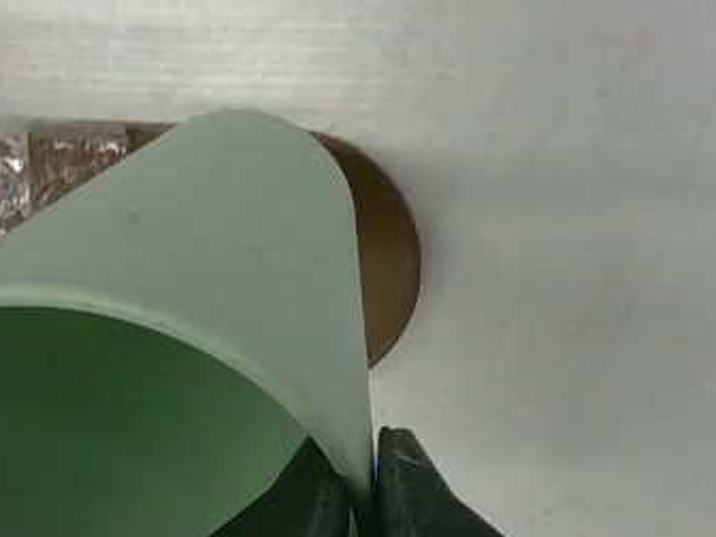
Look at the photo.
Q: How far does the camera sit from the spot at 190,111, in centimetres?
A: 33.9 cm
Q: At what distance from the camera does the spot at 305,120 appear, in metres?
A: 0.335 m
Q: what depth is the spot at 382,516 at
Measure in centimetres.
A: 10.1 cm
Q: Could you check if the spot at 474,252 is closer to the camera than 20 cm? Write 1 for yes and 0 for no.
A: 0
